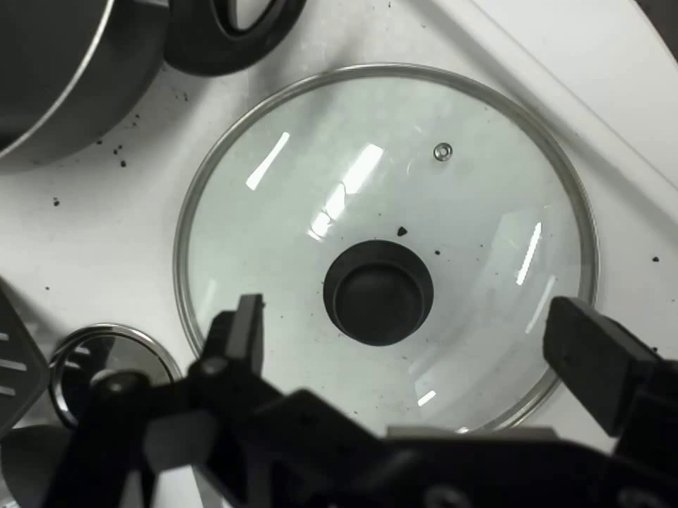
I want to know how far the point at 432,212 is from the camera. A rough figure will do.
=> I'd estimate 0.31 meters.
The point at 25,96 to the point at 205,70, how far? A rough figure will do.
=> Estimated: 0.18 meters.
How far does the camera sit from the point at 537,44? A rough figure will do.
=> Its depth is about 0.29 meters.
